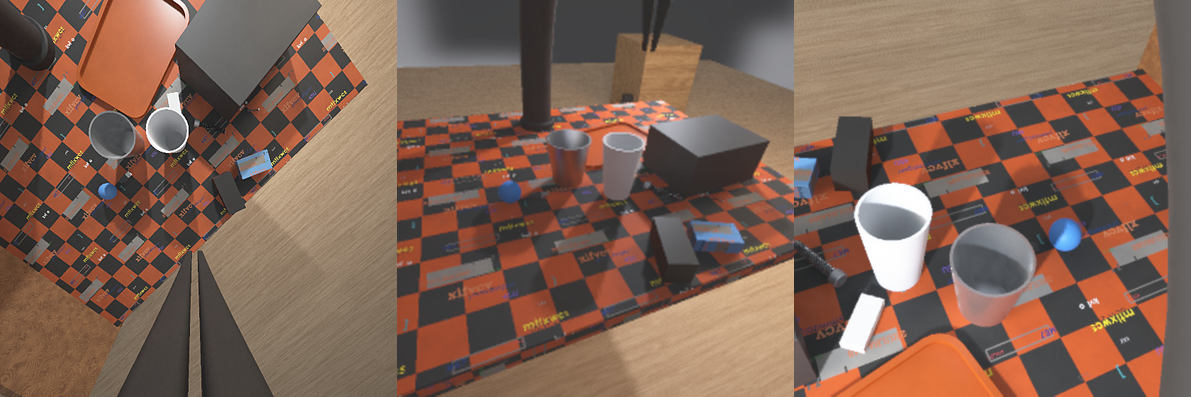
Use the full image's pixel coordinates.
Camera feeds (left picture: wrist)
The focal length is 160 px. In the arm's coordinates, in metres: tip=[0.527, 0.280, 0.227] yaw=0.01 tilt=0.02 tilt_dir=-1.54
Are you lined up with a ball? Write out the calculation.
Ball: at (108, 190)
Spot straight below the gripper: (194, 195)
Offset right in the image ≈ -0.201 m
Offset up in the image ≈ 0.017 m
Image right, in the arm's axes = (cos(yaw), sin(yaw)) = (cos(0.01), sin(0.01)) = (1.000, 0.010)
Image up, in the arm's axes = (-sin(yaw), cos(yaw)) = (-0.010, 1.000)
Move = offset right × image right + offset up × image up = -0.201 × (1.000, 0.010) + 0.017 × (-0.010, 1.000) = (-0.201, 0.015) m
New position = tip + move = (0.527, 0.280) + (-0.201, 0.015) = (0.326, 0.295) m
Length of the move = √((-0.201)² + 0.015²) = 0.202 m
Lined up (within 0.02 m)? 0.202 ≥ 0.02, so no
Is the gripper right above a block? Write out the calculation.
Block: at (228, 192)
Spot straight below the gripper: (194, 195)
Offset right in the image ≈ 0.079 m
Offset up in the image ≈ 0.014 m
Image right, in the arm's axes = (cos(yaw), sin(yaw)) = (cos(0.01), sin(0.01)) = (1.000, 0.010)
Image up, in the arm's axes = (-sin(yaw), cos(yaw)) = (-0.010, 1.000)
Move = offset right × image right + offset up × image up = 0.079 × (1.000, 0.010) + 0.014 × (-0.010, 1.000) = (0.079, 0.015) m
New position = tip + move = (0.527, 0.280) + (0.079, 0.015) = (0.606, 0.295) m
Length of the move = √(0.079² + 0.015²) = 0.080 m
Lined up (within 0.02 m)? 0.080 ≥ 0.02, so no
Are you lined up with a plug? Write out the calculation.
Plug: at (126, 177)
Spot straight below the gripper: (194, 195)
Offset right in the image ≈ -0.170 m
Offset up in the image ≈ 0.047 m
Image right, in the arm's axes = (cos(yaw), sin(yaw)) = (cos(0.01), sin(0.01)) = (1.000, 0.010)
Image up, in the arm's axes = (-sin(yaw), cos(yaw)) = (-0.010, 1.000)
Move = offset right × image right + offset up × image up = -0.170 × (1.000, 0.010) + 0.047 × (-0.010, 1.000) = (-0.170, 0.045) m
New position = tip + move = (0.527, 0.280) + (-0.170, 0.045) = (0.357, 0.325) m
Length of the move = √((-0.170)² + 0.045²) = 0.176 m
Lined up (within 0.02 m)? 0.176 ≥ 0.02, so no
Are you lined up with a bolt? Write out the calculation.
Bolt: at (208, 126)
Spot straight below the gripper: (194, 195)
Offset right in the image ≈ 0.033 m
Offset up in the image ≈ 0.165 m
Image right, in the arm's axes = (cos(yaw), sin(yaw)) = (cos(0.01), sin(0.01)) = (1.000, 0.010)
Image up, in the arm's axes = (-sin(yaw), cos(yaw)) = (-0.010, 1.000)
Move = offset right × image right + offset up × image up = 0.033 × (1.000, 0.010) + 0.165 × (-0.010, 1.000) = (0.031, 0.165) m
New position = tip + move = (0.527, 0.280) + (0.031, 0.165) = (0.558, 0.445) m
Length of the move = √(0.031² + 0.165²) = 0.168 m
Lined up (within 0.02 m)? 0.168 ≥ 0.02, so no
